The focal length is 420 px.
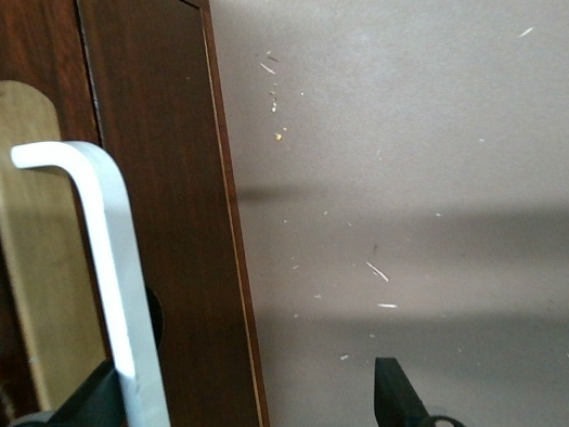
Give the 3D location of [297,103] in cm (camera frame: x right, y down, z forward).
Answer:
(0.8, -6.7, 25.5)

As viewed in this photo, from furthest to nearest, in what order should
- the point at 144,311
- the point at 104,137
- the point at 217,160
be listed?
the point at 217,160
the point at 104,137
the point at 144,311

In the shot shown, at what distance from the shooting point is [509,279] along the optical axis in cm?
23.3

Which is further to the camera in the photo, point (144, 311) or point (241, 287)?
point (241, 287)

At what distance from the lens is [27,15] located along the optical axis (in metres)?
0.141

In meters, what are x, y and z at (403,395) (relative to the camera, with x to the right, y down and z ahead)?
(0.035, 0.053, 0.123)

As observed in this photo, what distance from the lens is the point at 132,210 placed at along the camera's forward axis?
18.8 cm

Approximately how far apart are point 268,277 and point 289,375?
7.2 cm

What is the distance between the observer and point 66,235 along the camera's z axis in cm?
14.5

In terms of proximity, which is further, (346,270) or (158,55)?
(346,270)

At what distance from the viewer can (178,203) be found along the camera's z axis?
0.222 m

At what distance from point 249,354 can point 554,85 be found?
0.786 feet

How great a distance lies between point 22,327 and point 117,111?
9.6cm

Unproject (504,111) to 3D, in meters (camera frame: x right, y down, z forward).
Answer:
(0.114, -0.053, 0.219)

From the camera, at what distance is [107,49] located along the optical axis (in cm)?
17.8

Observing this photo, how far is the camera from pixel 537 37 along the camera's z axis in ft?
0.681

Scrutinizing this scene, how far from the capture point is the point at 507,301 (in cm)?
23.6

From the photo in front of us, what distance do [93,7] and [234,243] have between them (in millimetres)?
157

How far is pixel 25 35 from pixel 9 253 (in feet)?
0.243

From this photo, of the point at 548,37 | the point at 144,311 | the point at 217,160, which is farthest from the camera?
the point at 217,160

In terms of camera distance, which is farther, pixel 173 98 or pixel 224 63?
pixel 224 63

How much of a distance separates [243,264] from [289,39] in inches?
5.75

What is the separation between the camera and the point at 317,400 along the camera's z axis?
0.290 metres
